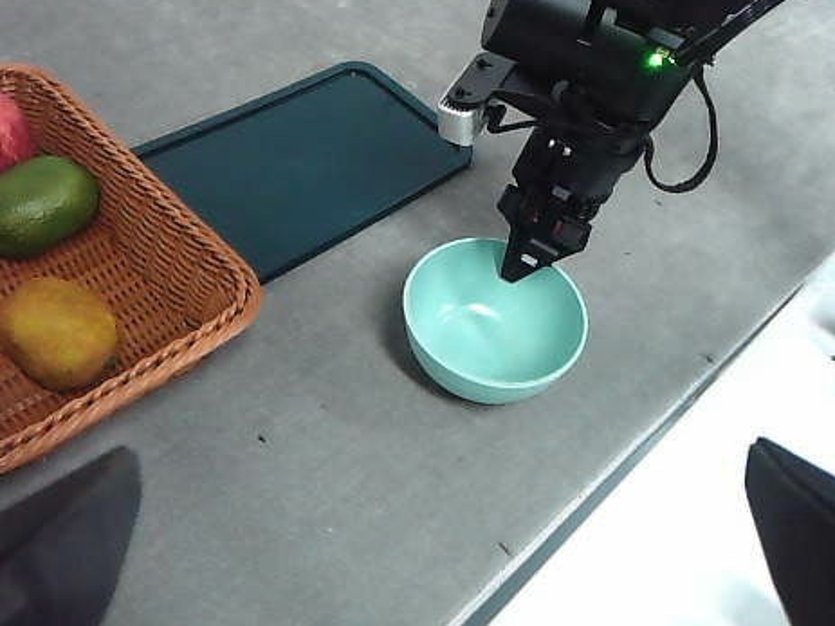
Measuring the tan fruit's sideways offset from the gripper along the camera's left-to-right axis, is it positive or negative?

negative

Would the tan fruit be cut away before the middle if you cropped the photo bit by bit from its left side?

yes

